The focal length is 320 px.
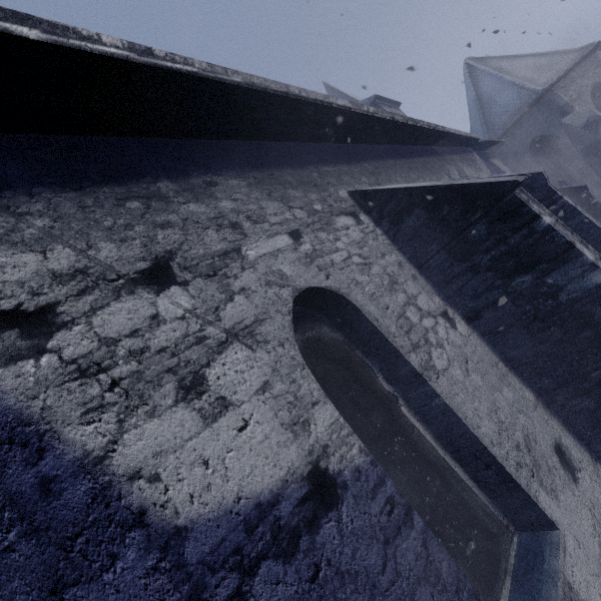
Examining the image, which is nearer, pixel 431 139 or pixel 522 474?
pixel 522 474

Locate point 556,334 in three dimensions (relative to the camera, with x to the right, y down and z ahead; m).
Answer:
(2.51, 0.34, 3.13)

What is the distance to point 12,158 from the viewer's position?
6.22ft

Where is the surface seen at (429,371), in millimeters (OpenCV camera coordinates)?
(1102, 607, 2733)

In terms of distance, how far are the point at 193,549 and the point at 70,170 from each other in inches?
89.0

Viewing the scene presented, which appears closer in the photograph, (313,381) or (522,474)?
(313,381)

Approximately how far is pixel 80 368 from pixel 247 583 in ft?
3.83

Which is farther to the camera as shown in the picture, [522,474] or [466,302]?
[466,302]

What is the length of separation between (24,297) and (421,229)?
134 inches

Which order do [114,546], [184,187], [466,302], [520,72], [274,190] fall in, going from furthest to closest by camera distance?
[520,72] > [466,302] > [274,190] > [184,187] > [114,546]

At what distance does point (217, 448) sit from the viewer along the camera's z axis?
1.57 meters

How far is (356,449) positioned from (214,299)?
1284 millimetres

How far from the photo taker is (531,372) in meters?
3.40

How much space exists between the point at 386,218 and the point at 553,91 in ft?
52.6

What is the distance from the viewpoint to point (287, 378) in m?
1.99

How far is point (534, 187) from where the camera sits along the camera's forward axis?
20.1ft

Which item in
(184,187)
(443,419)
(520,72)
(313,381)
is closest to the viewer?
(313,381)

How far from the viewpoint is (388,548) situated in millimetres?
1711

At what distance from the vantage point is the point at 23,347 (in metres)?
1.40

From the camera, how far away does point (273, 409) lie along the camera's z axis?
5.99 feet

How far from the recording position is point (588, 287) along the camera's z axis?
2850mm

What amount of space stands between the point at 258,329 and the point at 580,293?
9.66ft

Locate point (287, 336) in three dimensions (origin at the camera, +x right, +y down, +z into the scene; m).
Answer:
(-0.09, 0.25, 2.17)
